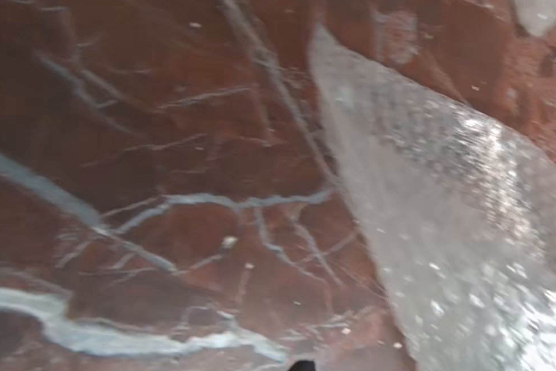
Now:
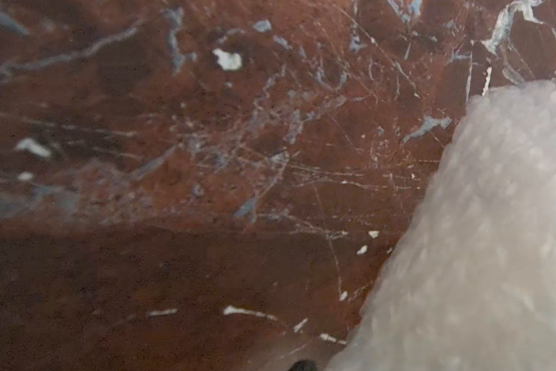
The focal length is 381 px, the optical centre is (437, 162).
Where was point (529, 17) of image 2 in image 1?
out of view
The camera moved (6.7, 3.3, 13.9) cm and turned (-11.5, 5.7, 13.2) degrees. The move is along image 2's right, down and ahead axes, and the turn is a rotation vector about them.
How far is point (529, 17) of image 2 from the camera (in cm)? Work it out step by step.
In image 1: out of view, so can't triangulate
Estimated depth ≈ 16.8 cm
